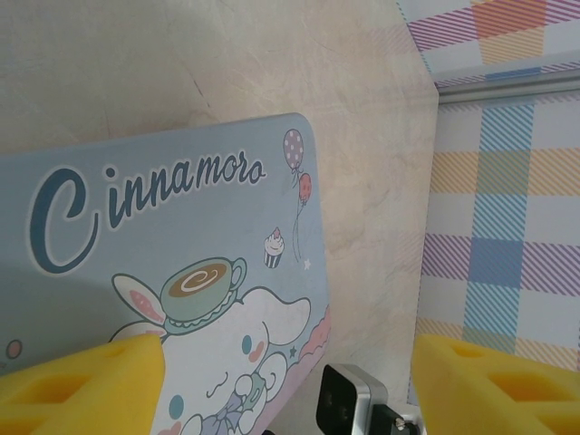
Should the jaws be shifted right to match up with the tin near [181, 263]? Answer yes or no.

no

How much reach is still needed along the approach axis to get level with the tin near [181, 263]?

around 2.5 cm

